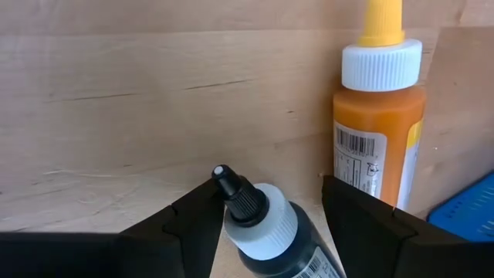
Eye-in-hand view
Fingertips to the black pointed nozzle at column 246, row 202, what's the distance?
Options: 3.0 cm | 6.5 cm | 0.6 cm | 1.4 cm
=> 3.0 cm
